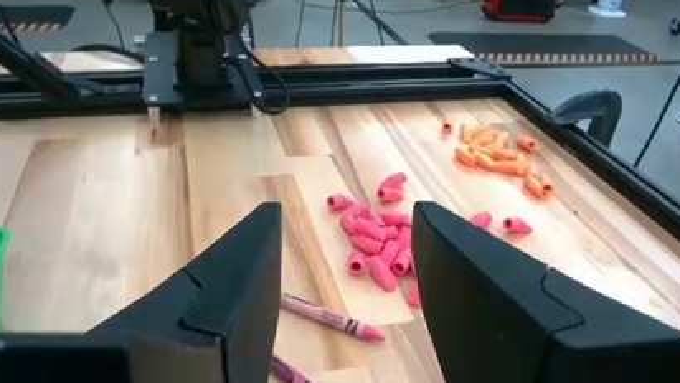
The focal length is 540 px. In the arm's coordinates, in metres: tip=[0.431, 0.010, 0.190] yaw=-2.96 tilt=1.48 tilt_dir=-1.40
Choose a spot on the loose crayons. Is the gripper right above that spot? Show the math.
Loose crayons: pixel (330, 317)
Spot straight below the gripper: below the picture
Error right in the picture: about 0.019 m
Error up in the picture: about 0.157 m
Picture right, in the arm's axes = (cos(yaw), sin(yaw)) = (cos(-2.96), sin(-2.96)) = (-0.984, -0.181)
Picture up, in the arm's axes = (-sin(yaw), cos(yaw)) = (0.181, -0.984)
Move = error right * picture right + error up * picture up = 0.019 * (-0.984, -0.181) + 0.157 * (0.181, -0.984) = (0.010, -0.158) m
Goal = tip + move = (0.431, 0.010) + (0.010, -0.158) = (0.441, -0.148) m
Length of the move = sqrt(0.010^2 + (-0.158)^2) = 0.158 m
Lined up (within 0.02 m)? 0.158 >= 0.02, so no
